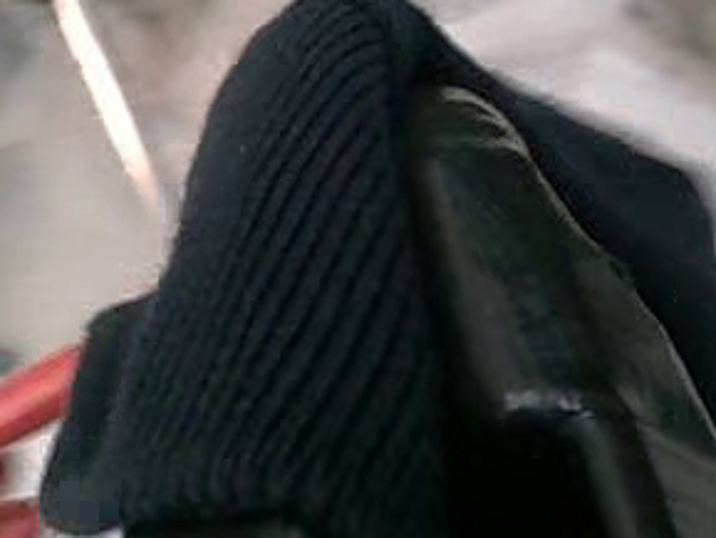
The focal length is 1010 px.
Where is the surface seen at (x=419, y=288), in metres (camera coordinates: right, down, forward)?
(0.004, 0.001, 0.065)

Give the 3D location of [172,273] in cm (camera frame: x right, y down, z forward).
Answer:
(-1.3, 0.0, 6.8)

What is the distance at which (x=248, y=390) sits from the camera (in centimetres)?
6.8

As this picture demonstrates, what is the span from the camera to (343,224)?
0.210ft

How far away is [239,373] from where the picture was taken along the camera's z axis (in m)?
0.07

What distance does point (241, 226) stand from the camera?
6.5 cm

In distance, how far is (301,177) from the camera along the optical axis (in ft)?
0.22

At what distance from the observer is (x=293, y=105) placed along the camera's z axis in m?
0.07

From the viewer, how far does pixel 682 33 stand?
2.866 ft

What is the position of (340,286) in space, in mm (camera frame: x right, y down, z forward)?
(-1, 1, 64)

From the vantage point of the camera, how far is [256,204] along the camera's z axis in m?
0.07

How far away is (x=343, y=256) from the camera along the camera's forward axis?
0.209ft
